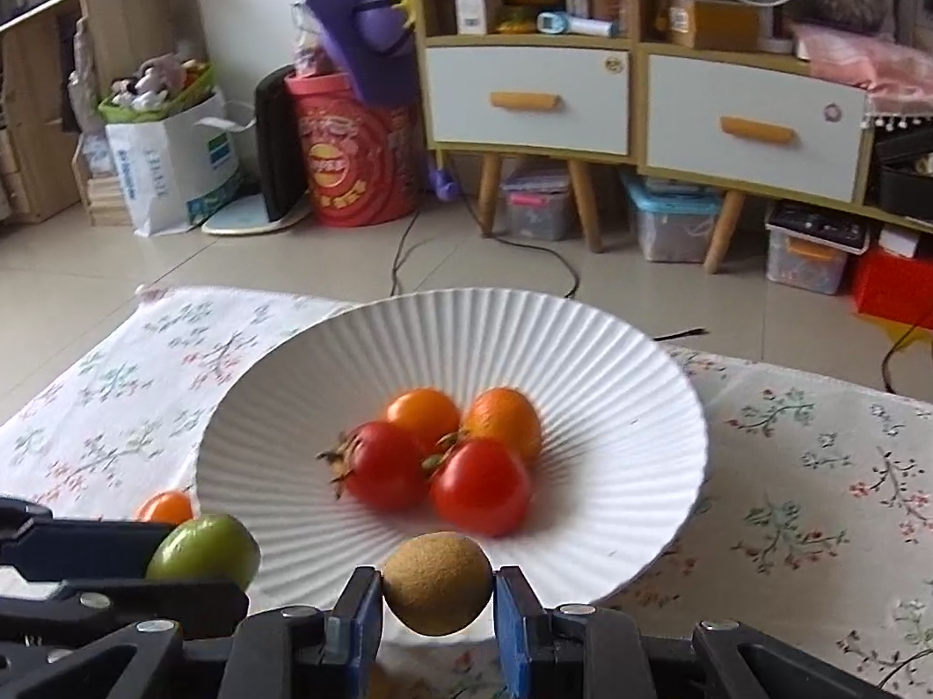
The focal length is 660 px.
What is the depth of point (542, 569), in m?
0.216
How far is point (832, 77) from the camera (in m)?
0.740
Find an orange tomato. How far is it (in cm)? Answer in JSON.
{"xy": [502, 414], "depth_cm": 26.4}
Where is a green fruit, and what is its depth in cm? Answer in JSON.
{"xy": [214, 545], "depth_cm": 16.3}
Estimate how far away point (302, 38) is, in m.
1.172
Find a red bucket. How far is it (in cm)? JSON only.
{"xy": [360, 171], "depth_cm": 125.4}
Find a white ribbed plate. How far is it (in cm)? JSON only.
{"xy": [619, 473], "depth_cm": 24.7}
